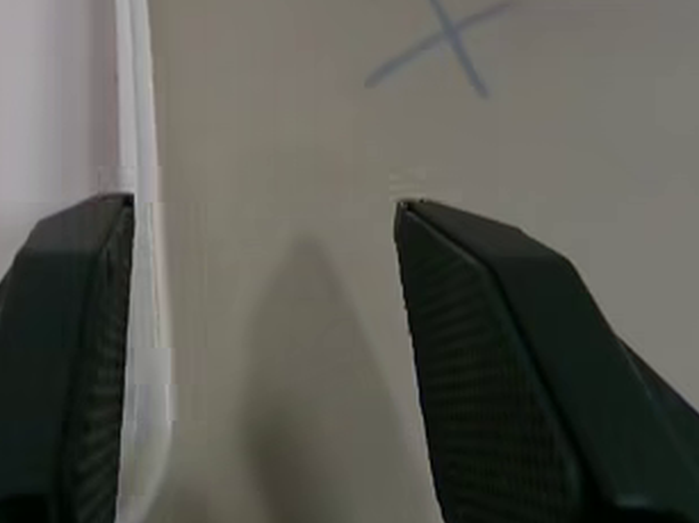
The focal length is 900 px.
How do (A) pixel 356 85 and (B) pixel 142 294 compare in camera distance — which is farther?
(A) pixel 356 85

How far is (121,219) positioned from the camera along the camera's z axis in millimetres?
95

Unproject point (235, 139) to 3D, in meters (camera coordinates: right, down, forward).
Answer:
(-0.018, -0.019, 0.140)

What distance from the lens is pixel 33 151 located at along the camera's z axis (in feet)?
0.451

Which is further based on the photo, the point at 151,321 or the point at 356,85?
the point at 356,85

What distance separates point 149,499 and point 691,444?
63 mm

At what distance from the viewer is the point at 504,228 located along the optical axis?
9.8 centimetres

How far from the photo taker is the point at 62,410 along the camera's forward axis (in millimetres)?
63

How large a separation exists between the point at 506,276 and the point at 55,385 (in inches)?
1.53

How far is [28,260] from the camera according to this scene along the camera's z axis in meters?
0.076

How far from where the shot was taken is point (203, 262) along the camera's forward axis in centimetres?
12.8

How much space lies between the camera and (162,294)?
0.122 meters

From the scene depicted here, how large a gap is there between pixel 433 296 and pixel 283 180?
0.140 feet

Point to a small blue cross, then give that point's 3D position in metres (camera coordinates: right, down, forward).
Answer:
(449,42), at (0.017, -0.037, 0.152)

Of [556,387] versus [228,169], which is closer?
[556,387]

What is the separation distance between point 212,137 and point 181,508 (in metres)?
0.058

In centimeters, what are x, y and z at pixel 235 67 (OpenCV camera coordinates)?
(-1.9, -3.3, 14.8)

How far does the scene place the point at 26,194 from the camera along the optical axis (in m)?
0.133
